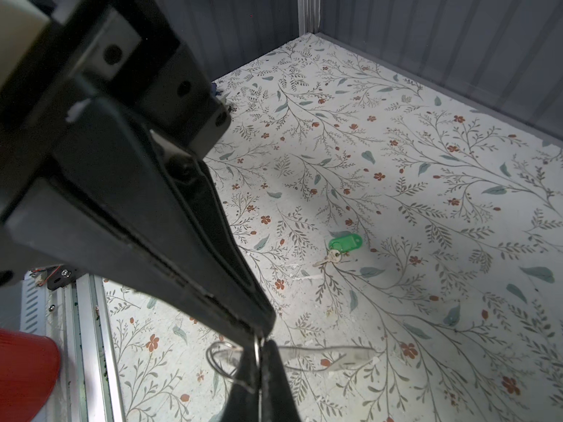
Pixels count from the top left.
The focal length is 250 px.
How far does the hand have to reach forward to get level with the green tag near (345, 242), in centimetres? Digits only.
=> 24
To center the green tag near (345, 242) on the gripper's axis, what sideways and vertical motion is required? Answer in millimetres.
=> right 124; down 108
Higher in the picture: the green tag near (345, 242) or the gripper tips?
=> the green tag near (345, 242)
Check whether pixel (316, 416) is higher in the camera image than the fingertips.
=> no
